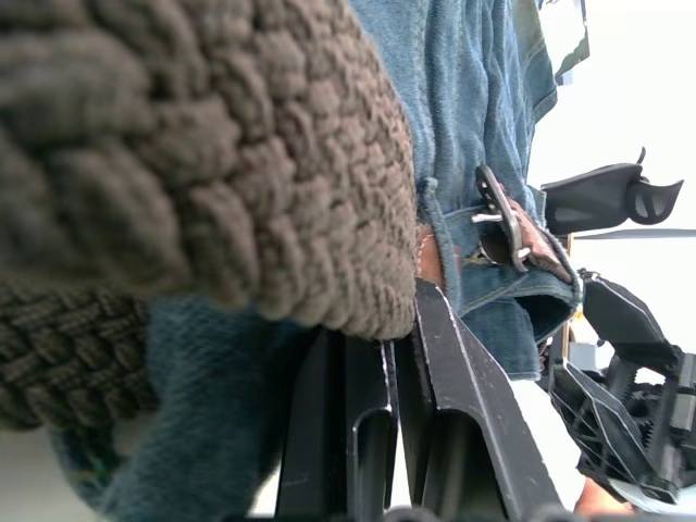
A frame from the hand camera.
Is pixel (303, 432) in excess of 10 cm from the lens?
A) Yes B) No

B

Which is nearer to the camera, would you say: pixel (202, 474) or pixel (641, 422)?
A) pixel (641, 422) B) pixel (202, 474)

B

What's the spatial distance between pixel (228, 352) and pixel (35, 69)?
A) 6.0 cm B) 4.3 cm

B

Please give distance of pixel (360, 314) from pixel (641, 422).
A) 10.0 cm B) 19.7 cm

B

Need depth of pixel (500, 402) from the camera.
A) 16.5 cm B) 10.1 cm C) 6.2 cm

C

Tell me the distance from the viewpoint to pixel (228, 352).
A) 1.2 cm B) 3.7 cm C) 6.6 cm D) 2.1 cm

C

